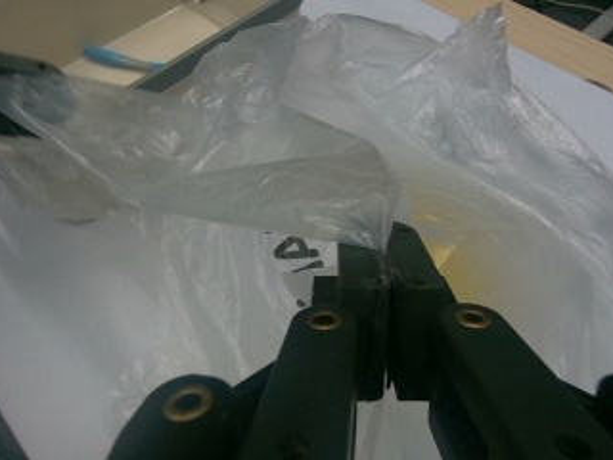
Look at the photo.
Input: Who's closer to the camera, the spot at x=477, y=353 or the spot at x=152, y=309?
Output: The spot at x=477, y=353 is the nearer one.
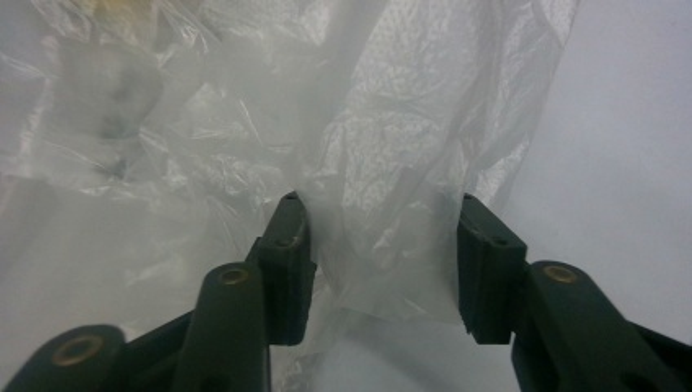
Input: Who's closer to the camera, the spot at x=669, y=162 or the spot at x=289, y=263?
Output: The spot at x=289, y=263 is the nearer one.
